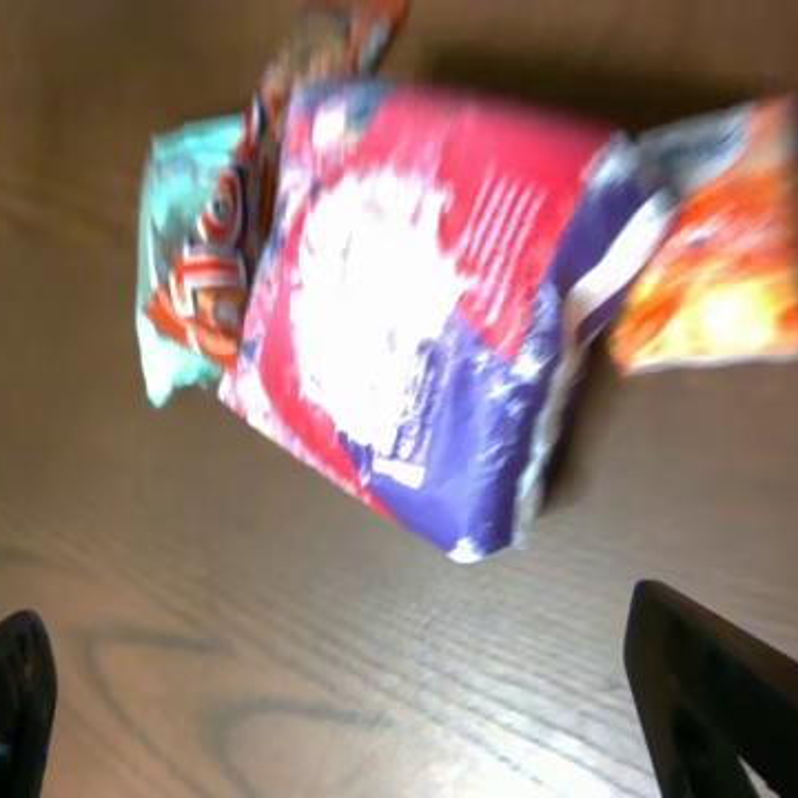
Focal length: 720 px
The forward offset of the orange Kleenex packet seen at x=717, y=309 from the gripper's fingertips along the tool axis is 12.1 centimeters.
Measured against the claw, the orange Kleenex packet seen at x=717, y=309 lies right.
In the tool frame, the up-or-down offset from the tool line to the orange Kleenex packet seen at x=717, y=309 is 1.0 centimeters up.
